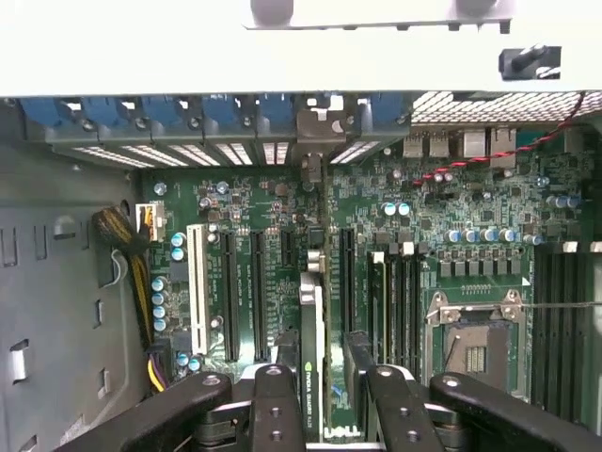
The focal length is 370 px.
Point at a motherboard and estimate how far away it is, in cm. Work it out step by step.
Location: (423, 266)
Edge pixels: (154, 317), (535, 269)
Size in pixels = sqrt((535 - 154)**2 + (317 - 269)**2) = 384 px
Actual size ~ 27.6 cm
Distance from the camera = focal length * actual size / size in pixels = 370 * 27.6 / 384 = 26.6 cm
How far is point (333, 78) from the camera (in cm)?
10.6
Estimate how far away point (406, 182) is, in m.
0.259
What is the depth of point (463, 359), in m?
0.271
